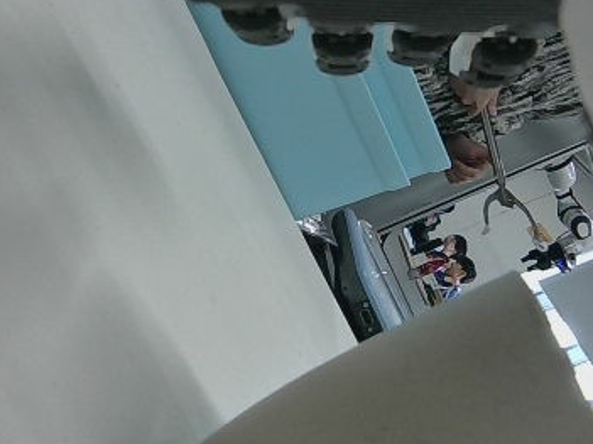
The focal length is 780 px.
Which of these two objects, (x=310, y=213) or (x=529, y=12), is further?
(x=310, y=213)

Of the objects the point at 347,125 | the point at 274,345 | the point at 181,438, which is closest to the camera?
the point at 181,438

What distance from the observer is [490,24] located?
93mm

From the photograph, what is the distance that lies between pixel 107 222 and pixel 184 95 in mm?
179

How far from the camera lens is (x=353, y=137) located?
548 millimetres

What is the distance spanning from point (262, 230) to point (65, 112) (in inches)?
8.51

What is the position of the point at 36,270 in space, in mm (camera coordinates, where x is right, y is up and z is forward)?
(-62, -12, 191)

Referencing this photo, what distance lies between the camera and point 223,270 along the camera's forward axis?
34.4cm

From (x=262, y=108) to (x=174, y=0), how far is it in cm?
9.8

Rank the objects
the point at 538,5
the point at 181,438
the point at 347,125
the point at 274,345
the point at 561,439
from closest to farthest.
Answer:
the point at 538,5 → the point at 561,439 → the point at 181,438 → the point at 274,345 → the point at 347,125

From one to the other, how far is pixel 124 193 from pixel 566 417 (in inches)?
6.42

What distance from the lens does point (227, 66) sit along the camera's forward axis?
532 mm

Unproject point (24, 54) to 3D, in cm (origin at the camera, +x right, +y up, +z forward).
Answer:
(-8.1, 5.0, 23.8)

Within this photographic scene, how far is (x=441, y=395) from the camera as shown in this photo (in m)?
0.17

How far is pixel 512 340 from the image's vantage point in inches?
6.90

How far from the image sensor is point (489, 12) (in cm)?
9.0

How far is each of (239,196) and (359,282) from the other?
0.35 m

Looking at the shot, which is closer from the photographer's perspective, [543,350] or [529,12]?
[529,12]

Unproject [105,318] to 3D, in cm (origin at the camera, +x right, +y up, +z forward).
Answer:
(-5.2, -2.6, 21.6)

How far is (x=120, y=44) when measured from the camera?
0.34 meters

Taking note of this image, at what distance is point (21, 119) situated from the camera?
0.22 meters

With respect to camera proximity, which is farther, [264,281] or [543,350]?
[264,281]

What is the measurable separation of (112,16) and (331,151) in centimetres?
23.8
